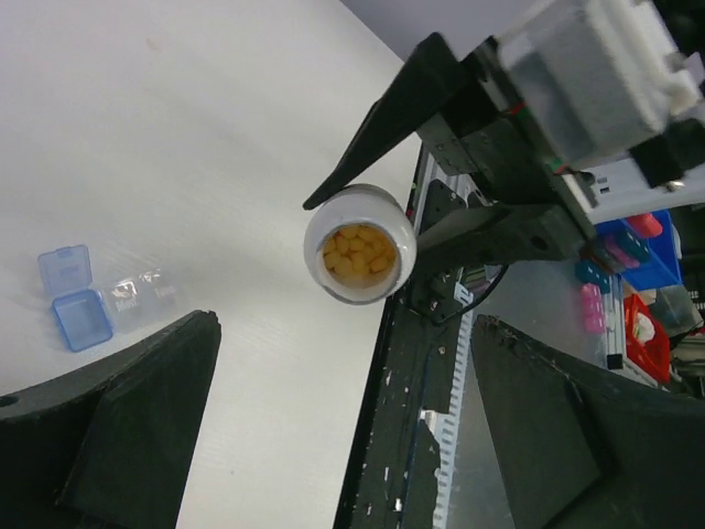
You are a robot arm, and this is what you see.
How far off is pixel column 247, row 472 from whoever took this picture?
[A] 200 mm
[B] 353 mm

B

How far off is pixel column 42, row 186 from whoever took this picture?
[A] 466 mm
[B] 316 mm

B

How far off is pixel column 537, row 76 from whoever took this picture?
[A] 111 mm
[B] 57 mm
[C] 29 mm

A

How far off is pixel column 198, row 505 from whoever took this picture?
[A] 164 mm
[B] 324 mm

B

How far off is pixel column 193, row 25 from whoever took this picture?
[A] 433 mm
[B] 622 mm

A

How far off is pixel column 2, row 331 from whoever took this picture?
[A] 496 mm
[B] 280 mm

B

